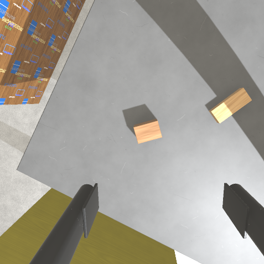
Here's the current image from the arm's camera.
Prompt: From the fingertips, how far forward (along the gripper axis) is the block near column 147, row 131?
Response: 23.4 cm

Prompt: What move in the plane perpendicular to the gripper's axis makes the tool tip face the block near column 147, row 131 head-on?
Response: 0.6 cm left, 0.5 cm up

